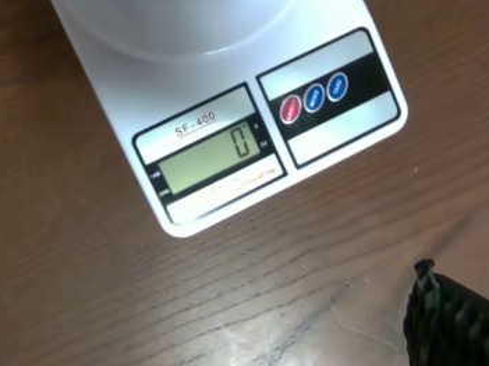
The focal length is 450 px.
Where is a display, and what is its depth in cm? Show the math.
Location: (229, 149)
Edge pixels: (165, 180), (253, 136)
Apparent span = √((253 - 165)² + (180 - 136)²) = 98 px
Real span ≈ 5.2 cm
Depth = focal length × real span / apparent span = 450 × 5.2 / 98 = 23.9 cm
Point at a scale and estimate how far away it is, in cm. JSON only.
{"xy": [241, 74], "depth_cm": 23.9}
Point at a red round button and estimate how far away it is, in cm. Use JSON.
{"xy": [290, 107], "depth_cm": 24.4}
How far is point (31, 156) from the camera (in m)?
0.252
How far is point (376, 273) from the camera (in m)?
0.262
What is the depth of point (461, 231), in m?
0.266
